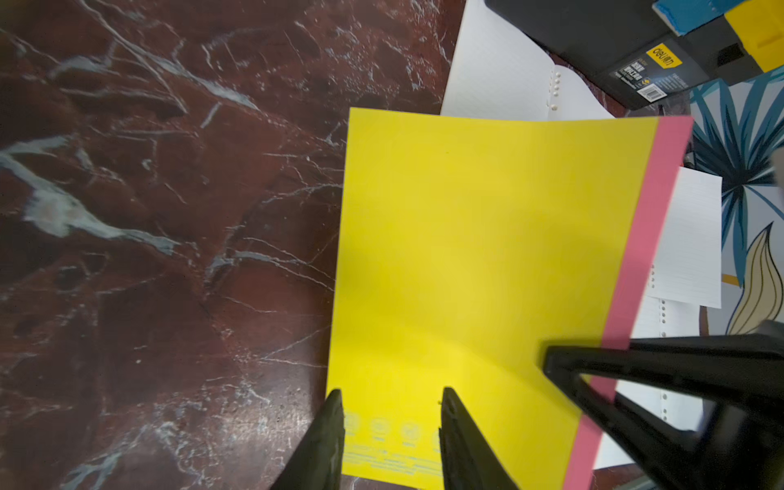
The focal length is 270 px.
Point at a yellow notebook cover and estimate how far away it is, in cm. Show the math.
Pixel: (488, 211)
Endpoints: (336, 286), (636, 311)
Span in pixels = √((636 - 336)² + (311 - 286)²) = 301 px
Actual span ≈ 14.7 cm
Depth = focal length · actual span / span in pixels = 270 · 14.7 / 301 = 13.2 cm
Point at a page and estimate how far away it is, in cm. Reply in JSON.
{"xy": [502, 68], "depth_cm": 31.5}
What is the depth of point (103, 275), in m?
0.153
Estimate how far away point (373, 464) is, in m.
0.174
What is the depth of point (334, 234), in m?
0.214
